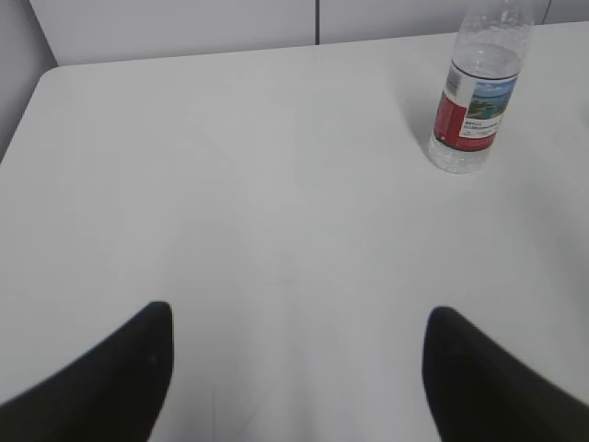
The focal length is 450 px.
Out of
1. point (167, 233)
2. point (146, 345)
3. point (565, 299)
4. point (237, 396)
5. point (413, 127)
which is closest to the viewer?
point (146, 345)

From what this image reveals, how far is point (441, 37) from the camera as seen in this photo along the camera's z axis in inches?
27.49

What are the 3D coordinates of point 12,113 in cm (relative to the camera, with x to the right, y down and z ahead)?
(-38.2, -12.5, 61.8)

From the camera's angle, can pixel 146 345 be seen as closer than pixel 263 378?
Yes

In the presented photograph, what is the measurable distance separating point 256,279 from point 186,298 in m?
0.063

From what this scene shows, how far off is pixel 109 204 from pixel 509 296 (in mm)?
399

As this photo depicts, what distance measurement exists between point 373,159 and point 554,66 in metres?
0.325

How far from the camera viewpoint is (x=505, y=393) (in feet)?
0.263

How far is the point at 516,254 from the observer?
1.370ft

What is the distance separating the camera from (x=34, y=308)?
399 mm

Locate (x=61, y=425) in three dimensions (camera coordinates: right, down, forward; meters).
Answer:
(-0.034, 0.032, 0.067)

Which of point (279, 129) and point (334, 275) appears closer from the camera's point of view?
point (334, 275)

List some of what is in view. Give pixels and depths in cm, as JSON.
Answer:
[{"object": "bottle", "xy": [476, 97], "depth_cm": 41.9}]

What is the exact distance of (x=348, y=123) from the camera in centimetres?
56.2

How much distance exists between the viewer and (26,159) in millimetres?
539

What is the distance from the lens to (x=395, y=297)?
0.391 metres

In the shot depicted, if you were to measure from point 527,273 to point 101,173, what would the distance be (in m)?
0.450

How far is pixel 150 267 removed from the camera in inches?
16.72
